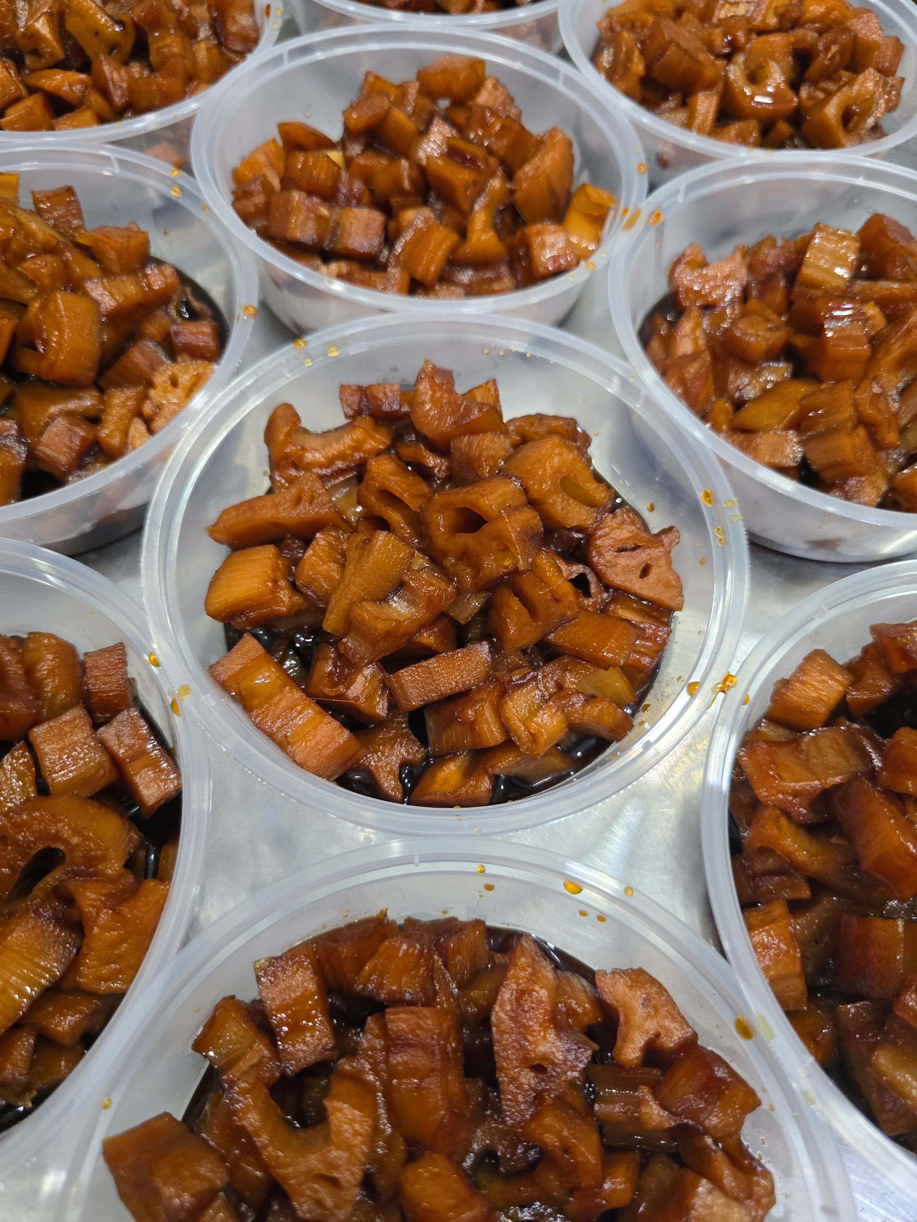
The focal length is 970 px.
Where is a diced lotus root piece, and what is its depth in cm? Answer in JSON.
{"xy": [532, 1035], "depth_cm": 18.6}
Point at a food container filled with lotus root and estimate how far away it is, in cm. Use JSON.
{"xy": [447, 572], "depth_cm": 22.5}
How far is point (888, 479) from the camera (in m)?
0.258
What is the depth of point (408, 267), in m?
0.279
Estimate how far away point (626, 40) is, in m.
0.310
